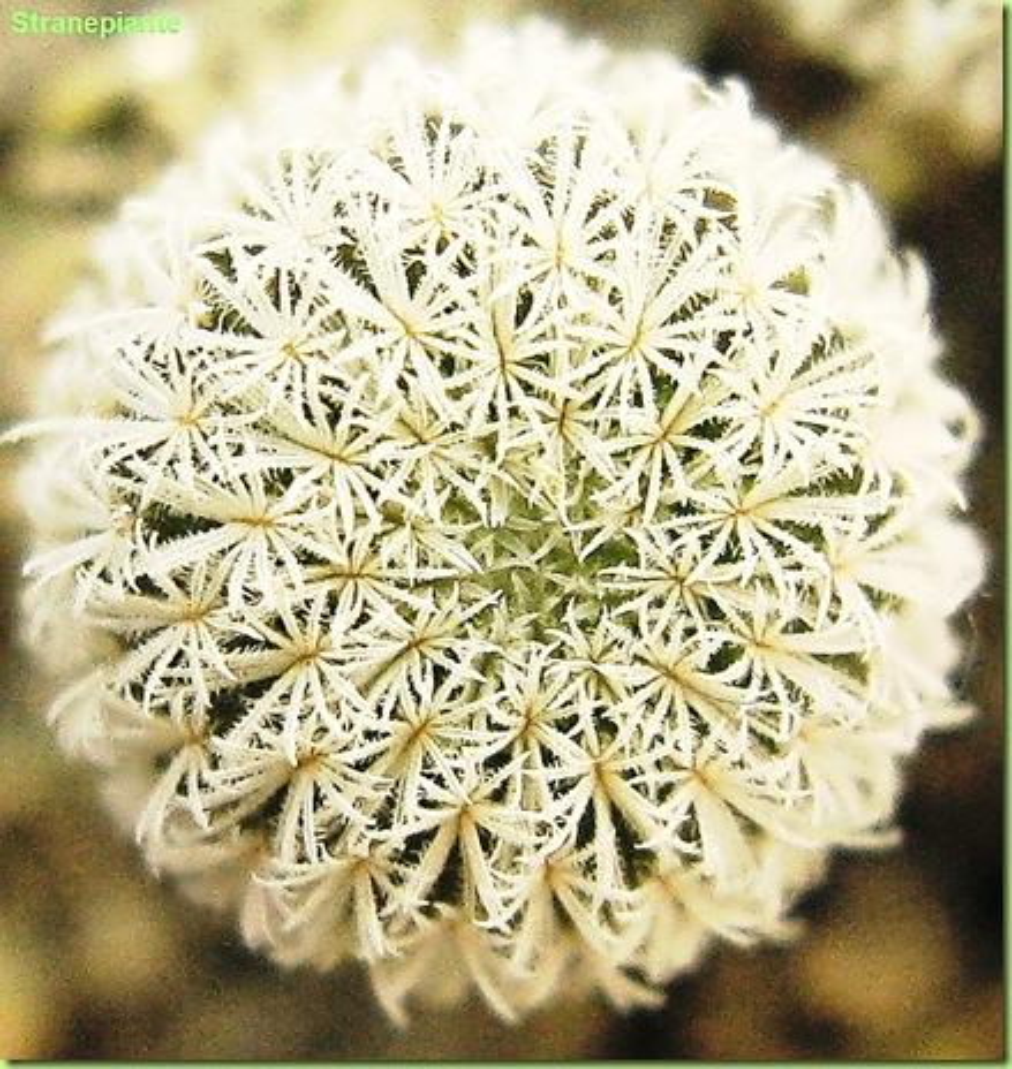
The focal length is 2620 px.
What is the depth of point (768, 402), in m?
0.082
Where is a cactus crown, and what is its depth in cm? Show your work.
Location: (503, 517)
Opposite edges: (469, 980), (538, 26)
Apparent size = √((538 - 469)² + (980 - 26)²) = 956 px
Physical size ≈ 3.0 cm
Depth = focal length × physical size / apparent size = 2620 × 3.0 / 956 = 8.2 cm
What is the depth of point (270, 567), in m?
0.080
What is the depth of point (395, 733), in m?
0.081
